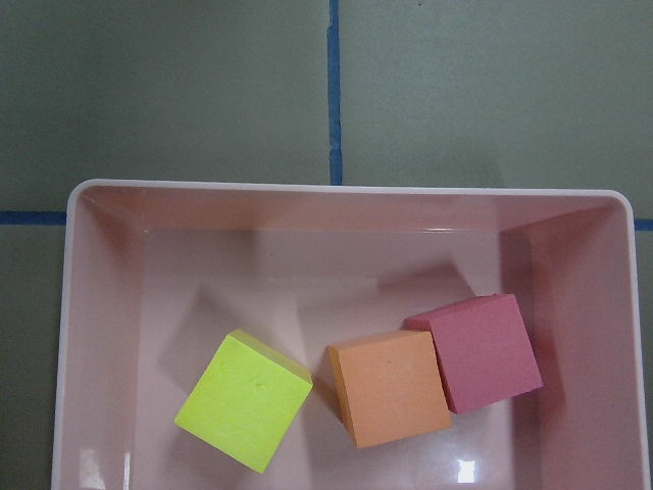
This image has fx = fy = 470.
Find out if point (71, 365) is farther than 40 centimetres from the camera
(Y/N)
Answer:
N
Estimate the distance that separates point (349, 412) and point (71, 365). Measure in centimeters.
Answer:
16 centimetres
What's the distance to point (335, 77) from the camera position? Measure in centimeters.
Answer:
39 centimetres
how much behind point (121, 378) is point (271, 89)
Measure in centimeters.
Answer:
6 centimetres
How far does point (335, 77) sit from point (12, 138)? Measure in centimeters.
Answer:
25 centimetres
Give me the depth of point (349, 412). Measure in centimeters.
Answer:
30 centimetres
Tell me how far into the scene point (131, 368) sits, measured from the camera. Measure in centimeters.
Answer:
34 centimetres
